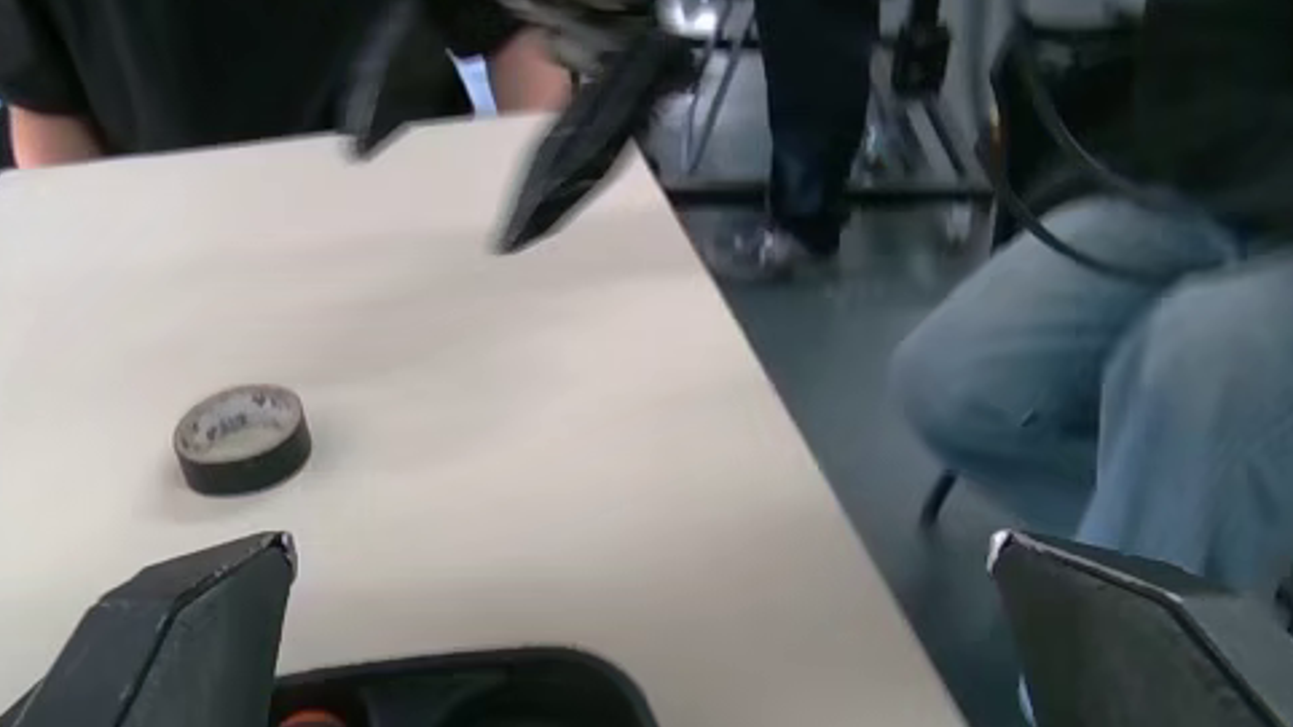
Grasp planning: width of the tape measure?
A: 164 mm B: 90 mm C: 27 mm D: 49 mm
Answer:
D
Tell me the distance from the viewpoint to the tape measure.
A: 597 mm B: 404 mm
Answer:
B
